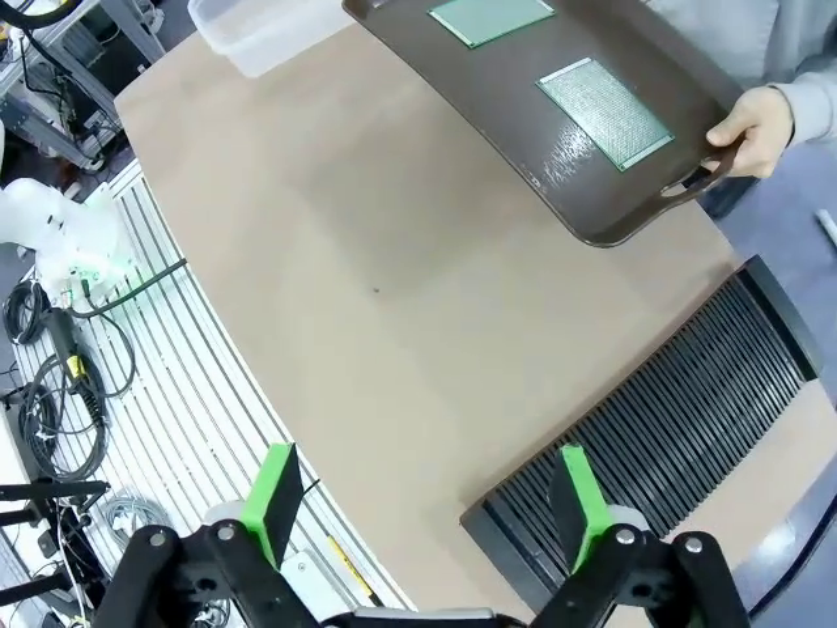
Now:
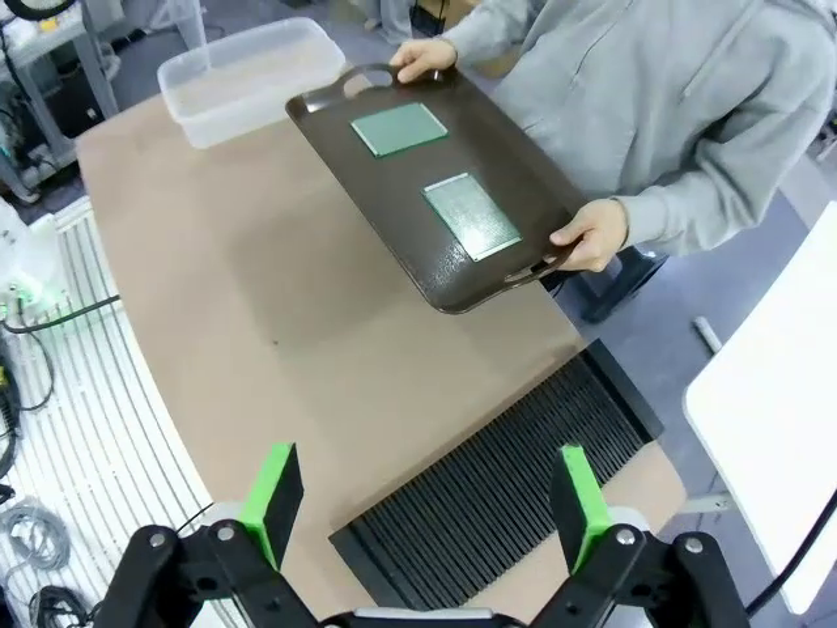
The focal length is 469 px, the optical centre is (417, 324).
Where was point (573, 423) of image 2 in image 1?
[733, 359]
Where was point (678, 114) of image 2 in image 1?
out of view
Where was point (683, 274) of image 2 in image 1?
[799, 164]
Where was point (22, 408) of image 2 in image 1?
[107, 395]
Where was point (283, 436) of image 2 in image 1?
[397, 401]
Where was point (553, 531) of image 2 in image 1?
[712, 491]
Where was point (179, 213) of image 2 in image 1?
[242, 154]
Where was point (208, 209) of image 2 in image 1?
[274, 143]
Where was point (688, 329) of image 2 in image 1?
[811, 222]
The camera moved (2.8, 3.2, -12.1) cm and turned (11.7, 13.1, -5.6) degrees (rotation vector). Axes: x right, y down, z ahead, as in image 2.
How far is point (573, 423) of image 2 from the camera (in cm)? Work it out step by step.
In image 1: (733, 359)
Lens distortion: too large to triangulate
Depth ≈ 64.9 cm
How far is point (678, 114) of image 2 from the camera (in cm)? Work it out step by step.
In image 1: out of view, so can't triangulate
Depth ≈ 49.3 cm
